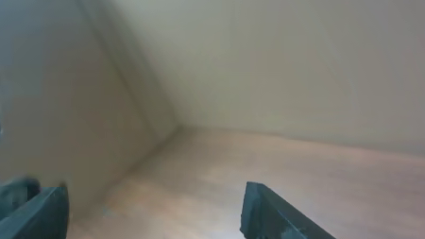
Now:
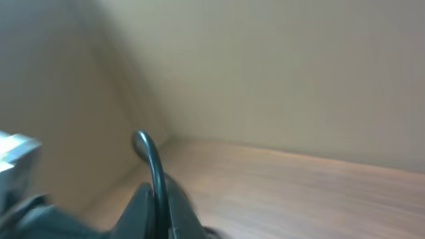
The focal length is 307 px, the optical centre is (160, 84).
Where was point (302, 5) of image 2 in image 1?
out of view
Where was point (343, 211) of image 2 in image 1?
[365, 201]
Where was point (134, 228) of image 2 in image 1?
on the gripper
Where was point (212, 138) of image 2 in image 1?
[220, 128]
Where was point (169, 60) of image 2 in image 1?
[176, 48]
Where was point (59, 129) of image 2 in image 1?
[63, 121]
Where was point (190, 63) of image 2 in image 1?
[198, 50]
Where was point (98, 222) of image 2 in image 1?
[107, 214]
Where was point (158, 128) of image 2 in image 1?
[164, 119]
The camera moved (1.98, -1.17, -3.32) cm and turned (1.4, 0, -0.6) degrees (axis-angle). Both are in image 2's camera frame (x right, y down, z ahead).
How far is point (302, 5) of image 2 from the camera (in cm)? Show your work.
Same point in image 1: out of view, so can't triangulate
Estimated depth ~ 57.9 cm
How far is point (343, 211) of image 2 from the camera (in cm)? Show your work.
Same point in image 1: (365, 201)
Lens distortion: small
Without the rotation = (365, 201) rotated by (-1.4, 0, 0.6) degrees = (366, 212)
Shift in x = 366 - 343 = 23 px
Pixels from centre = 366 - 160 = 206 px
Depth = (focal length * move right - pixels from centre * move ahead) / shift = (307 * 1.98 - 206 * (-3.32)) / 23 = (607.86 - (-683.92)) / 23 = 1291.78 / 23 = 56.2 cm
